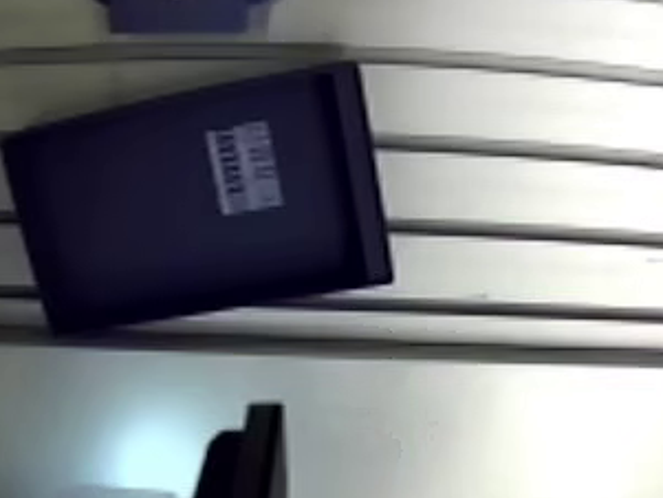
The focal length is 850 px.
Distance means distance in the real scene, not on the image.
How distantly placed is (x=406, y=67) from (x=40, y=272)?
245mm

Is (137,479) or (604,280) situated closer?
(604,280)

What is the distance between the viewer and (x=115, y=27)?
0.444m

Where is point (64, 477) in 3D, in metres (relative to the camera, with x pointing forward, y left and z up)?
(0.546, 0.184, -0.154)

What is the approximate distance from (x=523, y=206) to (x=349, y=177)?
0.106m

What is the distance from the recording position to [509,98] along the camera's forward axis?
476 mm

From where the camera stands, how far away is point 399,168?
1.610 feet

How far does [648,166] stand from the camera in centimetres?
48.7

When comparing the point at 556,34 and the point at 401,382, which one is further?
the point at 401,382

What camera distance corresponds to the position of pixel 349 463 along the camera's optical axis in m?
0.538

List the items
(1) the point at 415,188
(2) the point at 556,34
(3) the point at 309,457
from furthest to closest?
(3) the point at 309,457 → (1) the point at 415,188 → (2) the point at 556,34

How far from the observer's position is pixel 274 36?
1.539 ft

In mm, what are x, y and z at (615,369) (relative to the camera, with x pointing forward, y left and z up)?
(513, -181, -74)

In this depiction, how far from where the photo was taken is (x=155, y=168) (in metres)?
0.488

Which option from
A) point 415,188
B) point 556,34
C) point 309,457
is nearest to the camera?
point 556,34

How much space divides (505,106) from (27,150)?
281mm

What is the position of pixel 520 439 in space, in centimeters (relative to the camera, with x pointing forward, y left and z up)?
(53.0, -12.3, -12.3)

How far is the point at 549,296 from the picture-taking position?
1.673 ft

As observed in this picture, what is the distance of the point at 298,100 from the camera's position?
47.3 centimetres

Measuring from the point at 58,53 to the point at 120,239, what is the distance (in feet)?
0.391

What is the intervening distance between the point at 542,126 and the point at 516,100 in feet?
0.072

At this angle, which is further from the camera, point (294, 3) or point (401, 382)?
point (401, 382)

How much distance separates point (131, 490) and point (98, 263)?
16.0 centimetres
